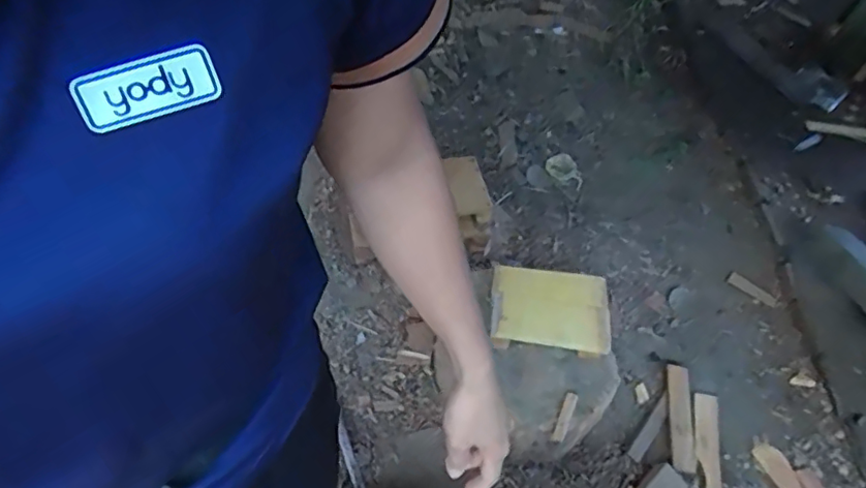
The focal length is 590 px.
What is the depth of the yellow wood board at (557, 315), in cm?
127.1
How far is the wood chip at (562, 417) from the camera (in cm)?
119.6
